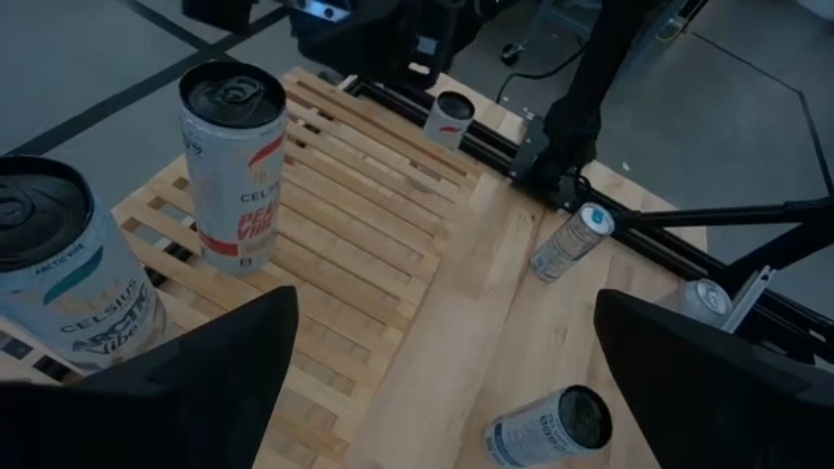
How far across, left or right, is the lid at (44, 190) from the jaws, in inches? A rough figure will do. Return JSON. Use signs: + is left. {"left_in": 6}
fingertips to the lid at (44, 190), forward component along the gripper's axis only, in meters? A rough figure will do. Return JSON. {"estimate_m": 0.07}
